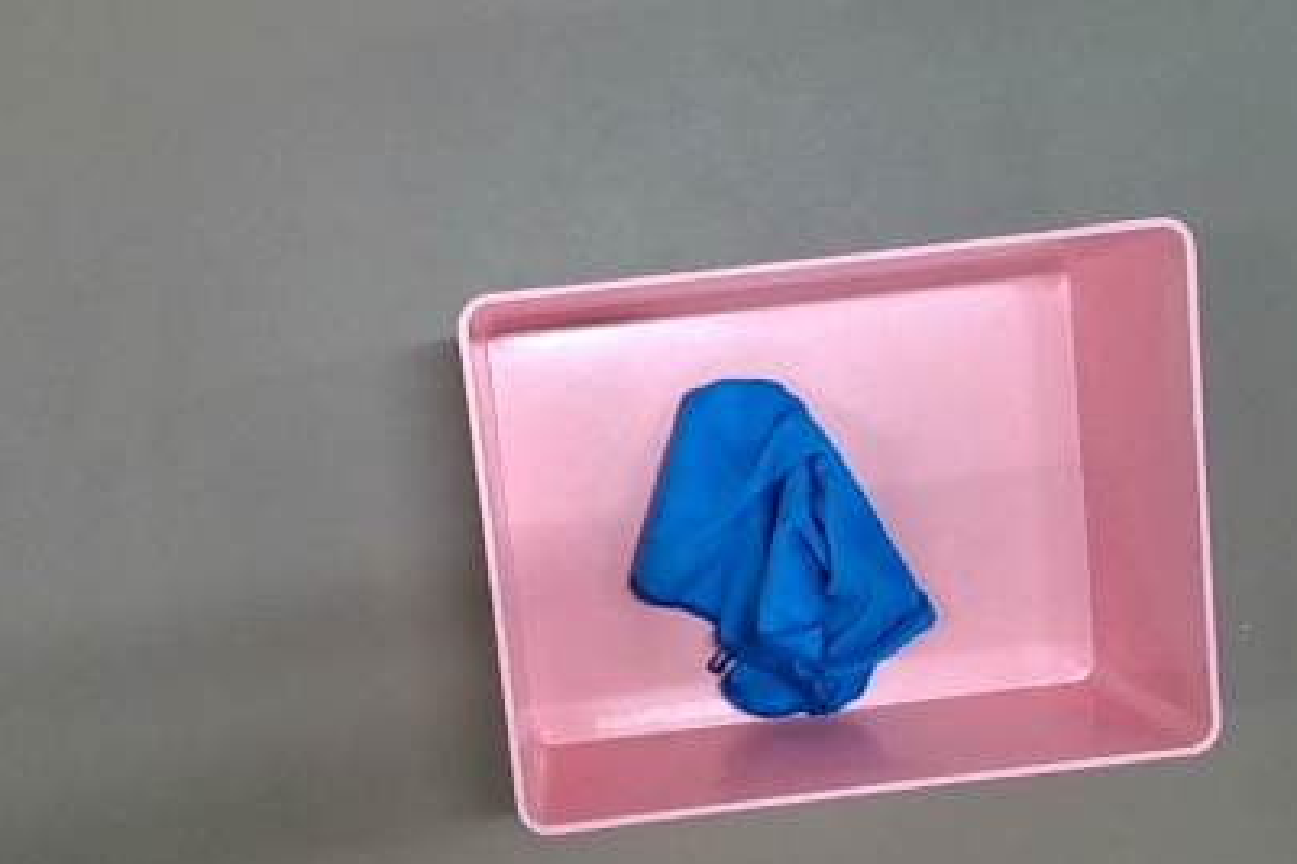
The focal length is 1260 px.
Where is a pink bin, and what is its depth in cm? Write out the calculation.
Location: (1007, 389)
Endpoints: (491, 568), (1203, 480)
Size in the image = √((1203 − 491)² + (568 − 480)²) = 717 px
Physical size ≈ 33.4 cm
Distance from the camera = focal length × physical size / size in the image = 1260 × 33.4 / 717 = 58.7 cm
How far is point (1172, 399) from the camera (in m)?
0.558
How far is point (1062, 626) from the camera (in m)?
0.654
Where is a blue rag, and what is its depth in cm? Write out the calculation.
Location: (768, 542)
Endpoints: (672, 442), (869, 674)
Size in the image = √((869 − 672)² + (674 − 442)²) = 304 px
Physical size ≈ 15.1 cm
Distance from the camera = focal length × physical size / size in the image = 1260 × 15.1 / 304 = 62.6 cm
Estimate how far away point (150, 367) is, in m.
0.631
